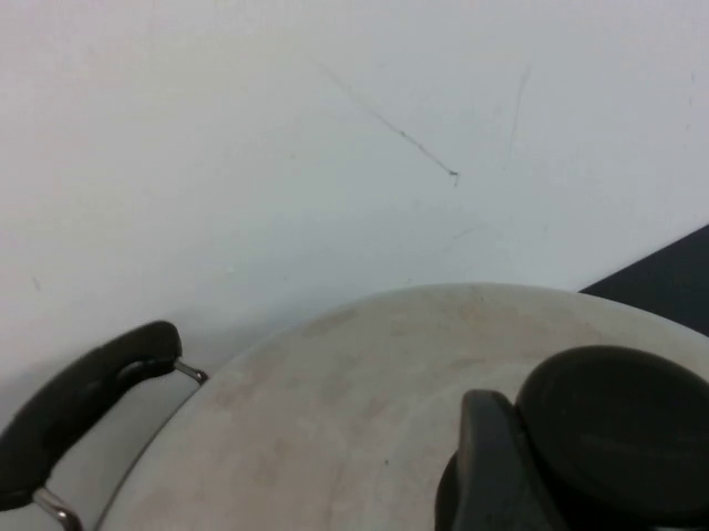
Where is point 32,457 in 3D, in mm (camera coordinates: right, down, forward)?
(-102, 59, 218)

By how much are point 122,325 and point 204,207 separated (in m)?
0.065

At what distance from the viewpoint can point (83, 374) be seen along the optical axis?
0.815 ft

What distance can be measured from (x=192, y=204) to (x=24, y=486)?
0.128m

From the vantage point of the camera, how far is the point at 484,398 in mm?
106

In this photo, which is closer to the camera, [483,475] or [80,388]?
[483,475]

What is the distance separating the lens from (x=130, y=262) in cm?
28.4

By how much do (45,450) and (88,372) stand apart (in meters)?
0.035

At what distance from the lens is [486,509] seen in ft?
0.249

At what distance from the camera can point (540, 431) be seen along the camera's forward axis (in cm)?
9.5

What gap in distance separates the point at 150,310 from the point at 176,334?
1.28 inches

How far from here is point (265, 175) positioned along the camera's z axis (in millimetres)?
302

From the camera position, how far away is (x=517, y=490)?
8.0 cm

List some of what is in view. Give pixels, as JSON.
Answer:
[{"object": "black knob", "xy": [622, 431]}]

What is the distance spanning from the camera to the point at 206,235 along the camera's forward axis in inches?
11.74

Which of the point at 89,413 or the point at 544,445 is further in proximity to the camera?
the point at 89,413

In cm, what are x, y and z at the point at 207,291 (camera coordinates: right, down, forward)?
(-6.7, 0.8, 31.4)

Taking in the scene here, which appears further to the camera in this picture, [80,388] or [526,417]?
[80,388]
